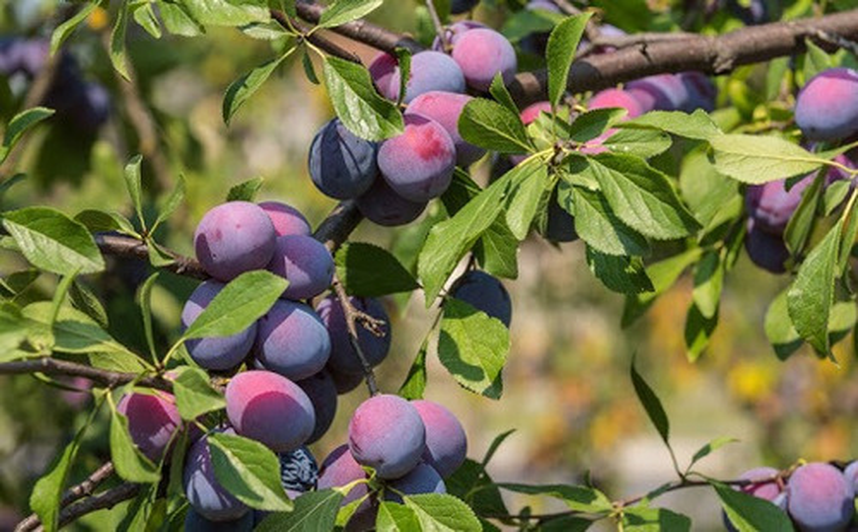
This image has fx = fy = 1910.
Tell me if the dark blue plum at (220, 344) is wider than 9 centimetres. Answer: No.
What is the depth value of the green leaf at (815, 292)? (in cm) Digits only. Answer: 97.0
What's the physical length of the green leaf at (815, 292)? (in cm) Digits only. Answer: 6.5
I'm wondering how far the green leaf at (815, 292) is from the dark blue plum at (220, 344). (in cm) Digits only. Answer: 30.6
